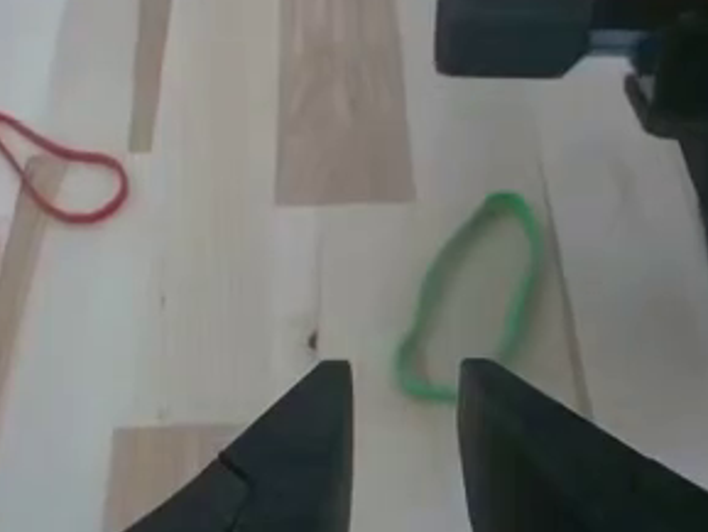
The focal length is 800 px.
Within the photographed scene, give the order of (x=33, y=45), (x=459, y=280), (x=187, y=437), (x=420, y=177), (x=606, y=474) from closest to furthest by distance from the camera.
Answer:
(x=606, y=474) → (x=187, y=437) → (x=459, y=280) → (x=420, y=177) → (x=33, y=45)

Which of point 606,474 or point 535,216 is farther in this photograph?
point 535,216

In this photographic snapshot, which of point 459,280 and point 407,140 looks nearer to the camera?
point 459,280

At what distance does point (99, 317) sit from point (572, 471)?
0.195 metres

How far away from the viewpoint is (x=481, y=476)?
9.5 centimetres

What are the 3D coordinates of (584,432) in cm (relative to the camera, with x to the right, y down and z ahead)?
(2.4, 1.7, 8.3)

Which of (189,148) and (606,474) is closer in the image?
(606,474)

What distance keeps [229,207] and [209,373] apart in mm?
59

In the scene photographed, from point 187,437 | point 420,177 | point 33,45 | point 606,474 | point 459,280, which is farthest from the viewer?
point 33,45

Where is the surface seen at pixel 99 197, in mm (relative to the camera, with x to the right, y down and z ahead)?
(-86, -23, 265)

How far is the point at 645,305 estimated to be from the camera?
0.242m

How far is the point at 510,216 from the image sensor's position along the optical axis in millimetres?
259

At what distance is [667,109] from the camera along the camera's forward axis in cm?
18.0

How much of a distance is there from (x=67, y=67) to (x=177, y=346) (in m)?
0.129

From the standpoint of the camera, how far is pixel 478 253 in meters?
0.252

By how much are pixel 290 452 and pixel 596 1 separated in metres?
0.141

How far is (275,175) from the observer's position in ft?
0.883

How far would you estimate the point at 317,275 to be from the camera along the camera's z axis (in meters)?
0.249

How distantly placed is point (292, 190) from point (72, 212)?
74 millimetres

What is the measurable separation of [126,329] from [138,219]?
0.041 meters

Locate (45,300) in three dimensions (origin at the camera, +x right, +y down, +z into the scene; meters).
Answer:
(-0.096, 0.011, 0.245)

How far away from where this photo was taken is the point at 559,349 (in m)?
0.235

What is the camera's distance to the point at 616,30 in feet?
0.584
